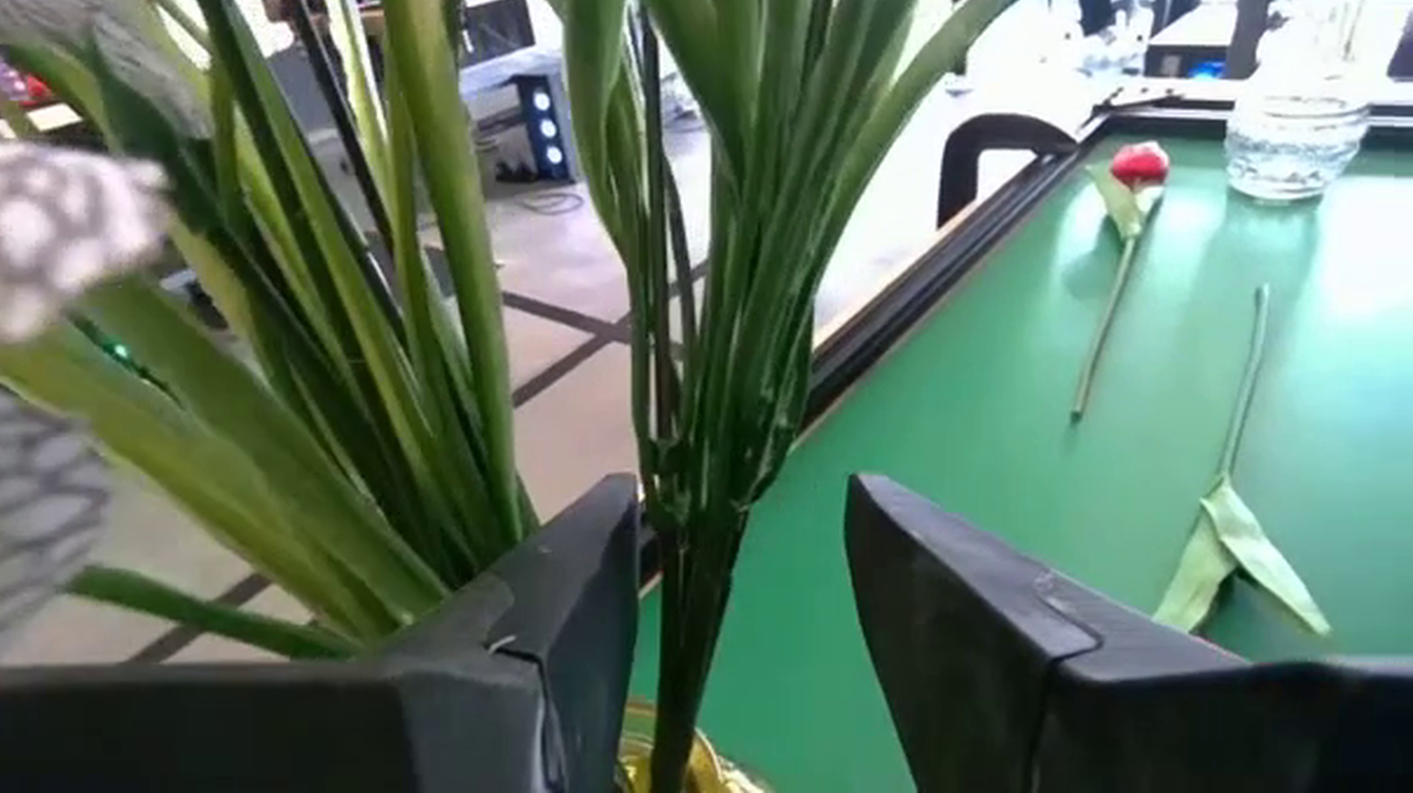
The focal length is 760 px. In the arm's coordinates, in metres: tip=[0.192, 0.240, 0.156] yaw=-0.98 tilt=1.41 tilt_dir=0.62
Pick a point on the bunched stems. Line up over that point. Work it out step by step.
Bunched stems: pixel (700, 466)
Going straight down, the gripper lands at: (742, 511)
Gap right in the image ≈ -0.004 m
Gap up in the image ≈ -0.004 m
Image right, in the arm's axes = (cos(yaw), sin(yaw)) = (cos(-0.98), sin(-0.98)) = (0.557, -0.830)
Image up, in the arm's axes = (-sin(yaw), cos(yaw)) = (0.830, 0.557)
Move = gap right × image right + gap up × image up = -0.004 × (0.557, -0.830) + (-0.004) × (0.830, 0.557) = (-0.006, 0.001) m
Target = tip + move = (0.192, 0.240) + (-0.006, 0.001) = (0.186, 0.241) m
Distance to move = √((-0.006)² + 0.001²) = 0.006 m
Lined up before moving (within 0.02 m)? 0.006 < 0.02, so yes
